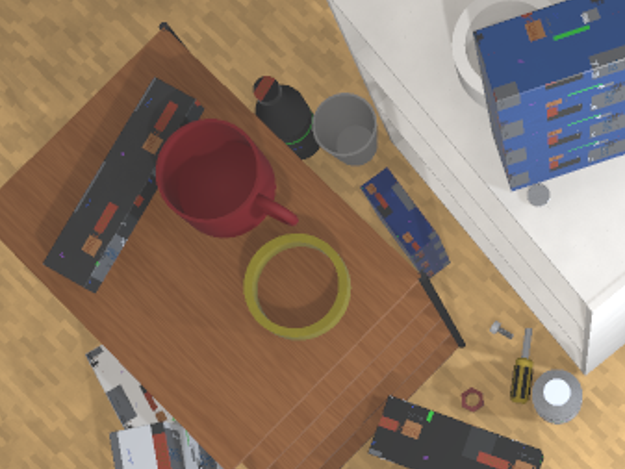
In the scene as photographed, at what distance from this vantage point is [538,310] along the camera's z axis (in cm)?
198.8

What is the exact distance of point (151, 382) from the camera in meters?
1.477

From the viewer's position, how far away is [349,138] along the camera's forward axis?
2.064 m

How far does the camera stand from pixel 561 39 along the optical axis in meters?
1.115

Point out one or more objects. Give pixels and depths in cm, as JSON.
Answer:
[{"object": "bottle", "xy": [557, 397], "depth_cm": 185.6}, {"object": "cup", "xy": [345, 128], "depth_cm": 206.7}]

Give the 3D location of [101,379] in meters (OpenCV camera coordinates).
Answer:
(-0.250, 0.172, 1.991)

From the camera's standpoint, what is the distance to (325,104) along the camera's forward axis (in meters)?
1.974

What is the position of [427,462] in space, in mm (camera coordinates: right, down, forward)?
(123, 245, 1781)

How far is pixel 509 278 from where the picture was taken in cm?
200.0

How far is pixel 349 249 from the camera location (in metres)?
1.471

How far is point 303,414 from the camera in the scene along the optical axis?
1.591m
